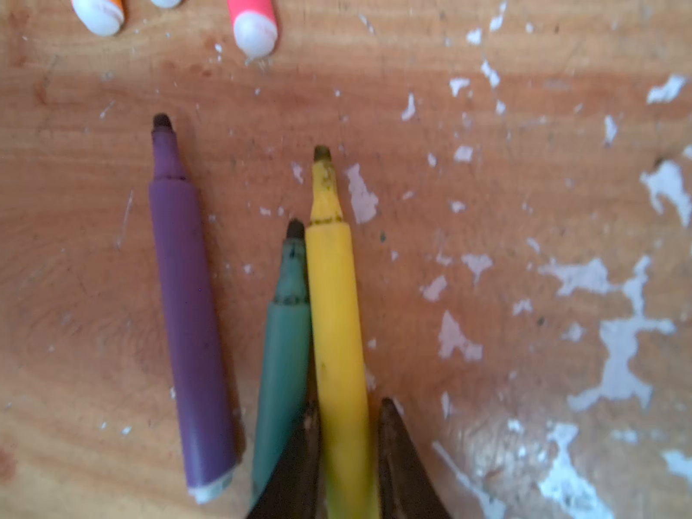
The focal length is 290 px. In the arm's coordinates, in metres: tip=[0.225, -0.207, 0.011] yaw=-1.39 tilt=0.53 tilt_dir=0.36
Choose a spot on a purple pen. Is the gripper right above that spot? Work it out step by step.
Purple pen: at (187, 314)
Going straight down, the gripper lands at: (341, 418)
Offset right in the image ≈ -0.051 m
Offset up in the image ≈ 0.031 m
Image right, in the arm's axes = (cos(yaw), sin(yaw)) = (cos(-1.39), sin(-1.39)) = (0.180, -0.984)
Image up, in the arm's axes = (-sin(yaw), cos(yaw)) = (0.984, 0.180)
Move = offset right · image right + offset up · image up = -0.051 · (0.180, -0.984) + 0.031 · (0.984, 0.180) = (0.021, 0.056) m
New position = tip + move = (0.225, -0.207) + (0.021, 0.056) = (0.246, -0.151) m
Distance to move = √(0.021² + 0.056²) = 0.060 m
Lined up (within 0.02 m)? 0.060 ≥ 0.02, so no
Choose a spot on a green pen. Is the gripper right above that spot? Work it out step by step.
Green pen: at (286, 350)
Going straight down, the gripper lands at: (341, 418)
Offset right in the image ≈ -0.016 m
Offset up in the image ≈ 0.021 m
Image right, in the arm's axes = (cos(yaw), sin(yaw)) = (cos(-1.39), sin(-1.39)) = (0.180, -0.984)
Image up, in the arm's axes = (-sin(yaw), cos(yaw)) = (0.984, 0.180)
Move = offset right · image right + offset up · image up = -0.016 · (0.180, -0.984) + 0.021 · (0.984, 0.180) = (0.018, 0.020) m
New position = tip + move = (0.225, -0.207) + (0.018, 0.020) = (0.243, -0.187) m
Distance to move = √(0.018² + 0.020²) = 0.027 m
Lined up (within 0.02 m)? 0.027 ≥ 0.02, so no
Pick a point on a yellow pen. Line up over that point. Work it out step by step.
Yellow pen: at (333, 314)
Going straight down, the gripper lands at: (341, 418)
Offset right in the image ≈ -0.001 m
Offset up in the image ≈ 0.033 m
Image right, in the arm's axes = (cos(yaw), sin(yaw)) = (cos(-1.39), sin(-1.39)) = (0.180, -0.984)
Image up, in the arm's axes = (-sin(yaw), cos(yaw)) = (0.984, 0.180)
Move = offset right · image right + offset up · image up = -0.001 · (0.180, -0.984) + 0.033 · (0.984, 0.180) = (0.032, 0.007) m
New position = tip + move = (0.225, -0.207) + (0.032, 0.007) = (0.257, -0.200) m
Distance to move = √(0.032² + 0.007²) = 0.033 m
Already lined up (within 0.02 m)? 0.033 ≥ 0.02, so no
